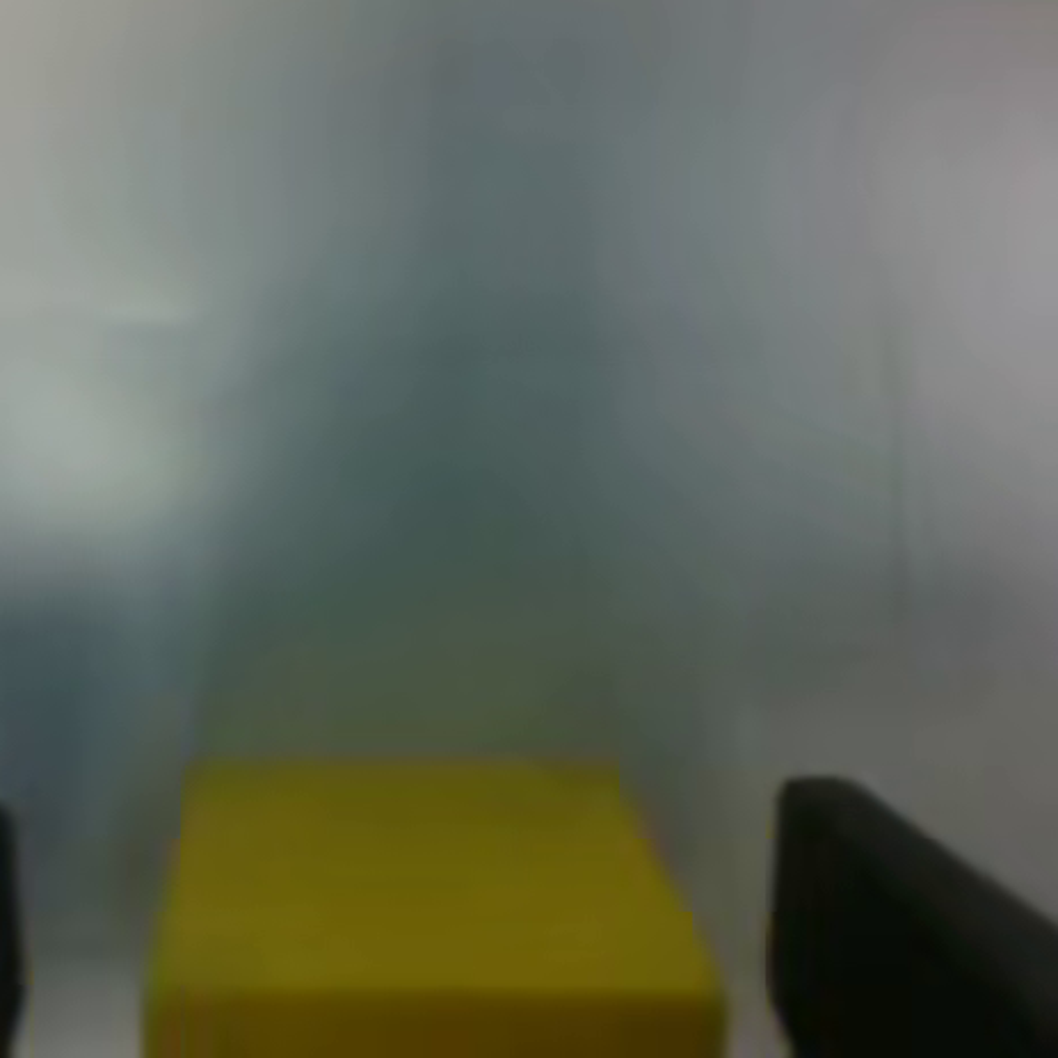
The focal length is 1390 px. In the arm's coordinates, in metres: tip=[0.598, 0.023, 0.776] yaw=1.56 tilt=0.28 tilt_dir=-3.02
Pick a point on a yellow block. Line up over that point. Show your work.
Yellow block: at (430, 910)
Where the gripper would land: (360, 857)
Offset right in the picture ≈ 0.004 m
Offset up in the picture ≈ 0.002 m
Picture right, in the arm's axes = (cos(yaw), sin(yaw)) = (cos(1.56), sin(1.56)) = (0.011, 1.000)
Picture up, in the arm's axes = (-sin(yaw), cos(yaw)) = (-1.000, 0.011)
Move = offset right * picture right + offset up * picture up = 0.004 * (0.011, 1.000) + 0.002 * (-1.000, 0.011) = (-0.002, 0.004) m
New position = tip + move = (0.598, 0.023) + (-0.002, 0.004) = (0.596, 0.027) m
Distance to move = sqrt((-0.002)^2 + 0.004^2) = 0.004 m
Lined up before moving (within 0.02 m)? 0.004 < 0.02, so yes
